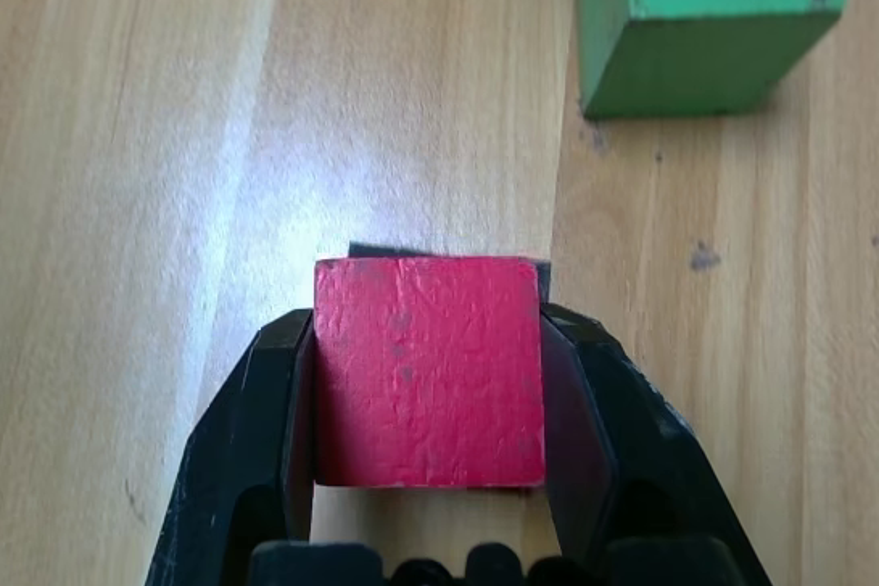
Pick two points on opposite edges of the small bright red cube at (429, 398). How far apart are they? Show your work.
Physical size ~ 4.1 cm
Edges: (428, 257), (430, 484)
Size in the image = sqrt((430 - 428)**2 + (484 - 257)**2) = 227 px
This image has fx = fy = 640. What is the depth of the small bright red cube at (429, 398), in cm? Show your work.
Distance = focal length * physical size / size in the image = 640 * 4.1 / 227 = 11.6 cm
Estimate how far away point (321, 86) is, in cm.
16.7
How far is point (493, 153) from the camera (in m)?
0.158
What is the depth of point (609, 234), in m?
0.151
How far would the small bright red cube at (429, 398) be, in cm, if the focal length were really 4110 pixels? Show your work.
Distance = focal length * physical size / size in the image = 4110 * 4.1 / 227 = 74.2 cm
